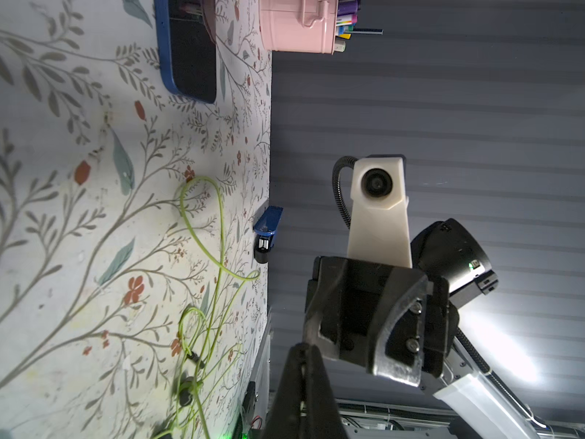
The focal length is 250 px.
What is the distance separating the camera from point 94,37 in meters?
0.112

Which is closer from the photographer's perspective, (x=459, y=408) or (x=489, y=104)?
(x=459, y=408)

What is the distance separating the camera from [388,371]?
0.131 m

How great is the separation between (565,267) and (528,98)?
393 millimetres

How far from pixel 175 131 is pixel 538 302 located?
2.829ft

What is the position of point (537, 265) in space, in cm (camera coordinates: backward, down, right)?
(-57.9, 10.4, 60.2)

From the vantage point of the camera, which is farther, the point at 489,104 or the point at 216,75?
the point at 489,104

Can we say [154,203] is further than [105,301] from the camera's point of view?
Yes

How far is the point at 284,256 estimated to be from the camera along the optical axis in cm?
62.5

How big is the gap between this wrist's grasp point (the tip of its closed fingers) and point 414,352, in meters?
0.083

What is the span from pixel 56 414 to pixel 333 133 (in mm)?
548

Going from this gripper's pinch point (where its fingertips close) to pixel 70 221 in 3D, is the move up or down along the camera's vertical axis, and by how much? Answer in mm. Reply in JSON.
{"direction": "up", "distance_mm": 50}

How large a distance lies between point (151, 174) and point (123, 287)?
0.064m

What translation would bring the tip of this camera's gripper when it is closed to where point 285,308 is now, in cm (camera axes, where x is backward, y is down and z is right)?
(-57.1, 17.5, -2.1)

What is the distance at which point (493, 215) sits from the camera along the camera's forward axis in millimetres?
564

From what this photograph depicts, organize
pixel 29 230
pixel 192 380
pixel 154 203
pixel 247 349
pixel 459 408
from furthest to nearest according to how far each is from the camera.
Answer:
pixel 247 349, pixel 459 408, pixel 192 380, pixel 154 203, pixel 29 230

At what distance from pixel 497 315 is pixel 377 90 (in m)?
0.608

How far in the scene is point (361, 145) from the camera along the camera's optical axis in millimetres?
552

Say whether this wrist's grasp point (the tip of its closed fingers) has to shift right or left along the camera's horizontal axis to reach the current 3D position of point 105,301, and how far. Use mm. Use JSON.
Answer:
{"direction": "left", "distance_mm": 98}

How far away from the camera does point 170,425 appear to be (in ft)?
0.629

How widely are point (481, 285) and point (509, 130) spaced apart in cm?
50.7

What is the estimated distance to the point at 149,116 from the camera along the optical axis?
5.92 inches

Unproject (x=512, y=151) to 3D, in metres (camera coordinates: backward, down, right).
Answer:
(-0.533, -0.143, 0.494)

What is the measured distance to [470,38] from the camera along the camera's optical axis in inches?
19.56

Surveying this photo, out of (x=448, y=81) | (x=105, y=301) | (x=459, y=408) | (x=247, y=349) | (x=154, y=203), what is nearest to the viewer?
(x=105, y=301)

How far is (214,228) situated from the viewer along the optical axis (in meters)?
0.260

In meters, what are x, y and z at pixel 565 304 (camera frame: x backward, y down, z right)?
(-0.595, 0.202, 0.691)
